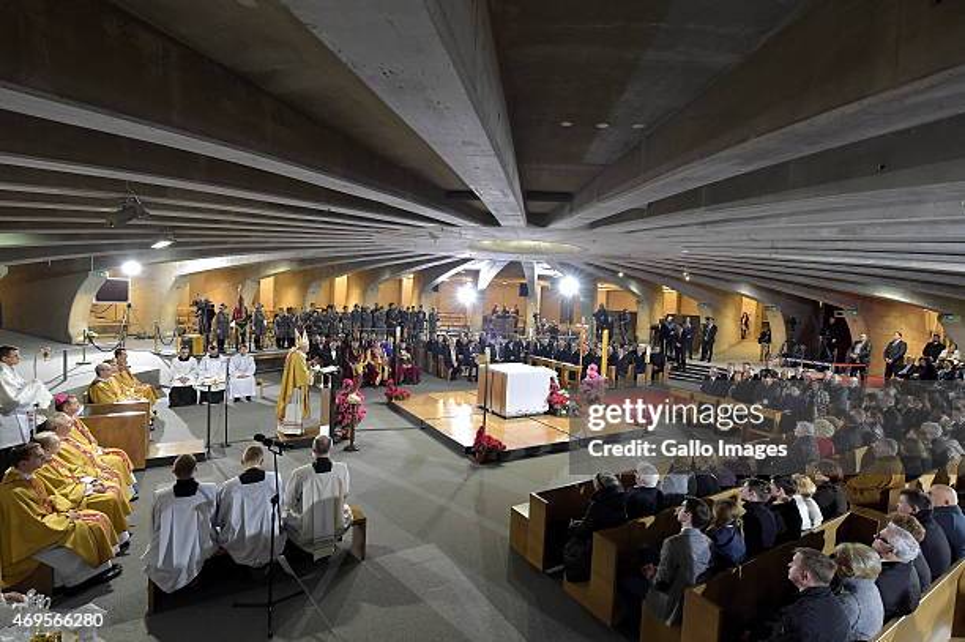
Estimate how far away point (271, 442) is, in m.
4.566
